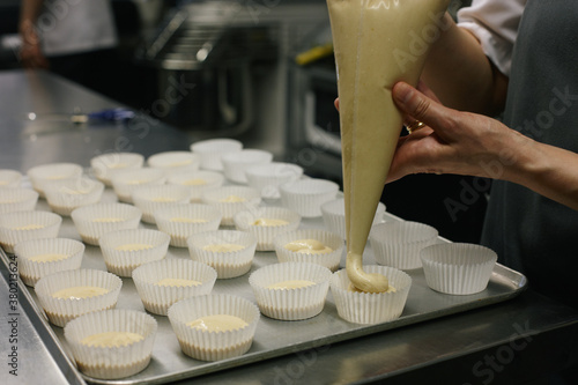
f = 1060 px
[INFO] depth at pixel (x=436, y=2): 85.2 cm
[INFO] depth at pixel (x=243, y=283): 100.4 cm
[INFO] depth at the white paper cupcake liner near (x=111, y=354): 80.6 cm
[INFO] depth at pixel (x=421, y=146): 88.9 cm
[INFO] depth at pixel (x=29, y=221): 113.8 cm
